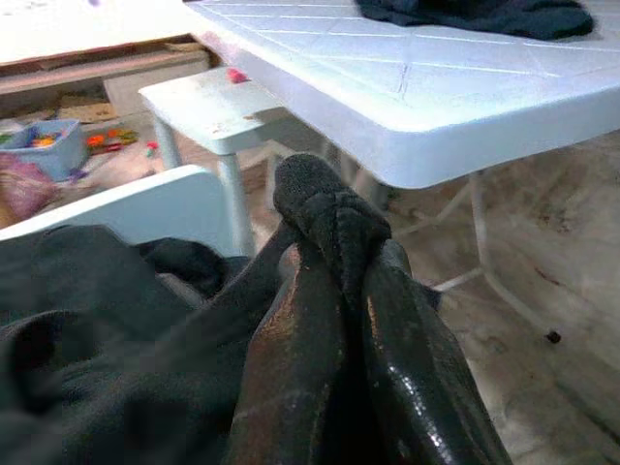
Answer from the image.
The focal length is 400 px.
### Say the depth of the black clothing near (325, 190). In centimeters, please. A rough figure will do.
8 centimeters

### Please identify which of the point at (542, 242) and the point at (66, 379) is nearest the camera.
the point at (66, 379)

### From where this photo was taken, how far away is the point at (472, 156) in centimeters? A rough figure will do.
26 centimeters

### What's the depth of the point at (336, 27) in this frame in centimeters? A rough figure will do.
48 centimeters

